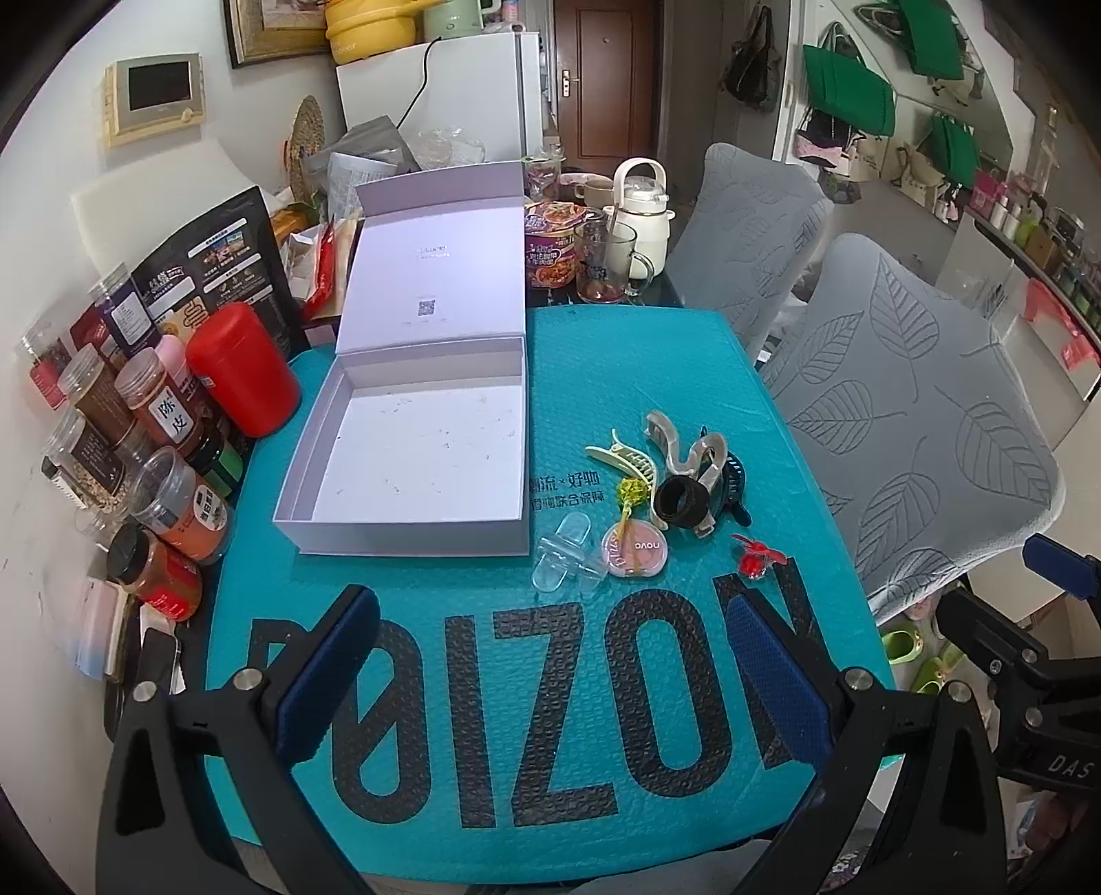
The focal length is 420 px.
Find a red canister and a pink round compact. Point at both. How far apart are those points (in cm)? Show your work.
Red canister: at (234, 359), depth ≈ 35.8 cm
Pink round compact: at (644, 554), depth ≈ 33.3 cm
Offset in the image plane ≈ 46.2 cm
Depth offset = 35.8 - 33.3 = 2.5 cm
Total distance = √(offset in the image plane² + depth offset²) = √(46.2² + 2.5²) = 46.3 cm
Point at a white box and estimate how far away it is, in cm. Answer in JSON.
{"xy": [411, 455], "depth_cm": 41.2}
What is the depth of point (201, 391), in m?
0.378
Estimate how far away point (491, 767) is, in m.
0.244
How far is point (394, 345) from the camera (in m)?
0.431
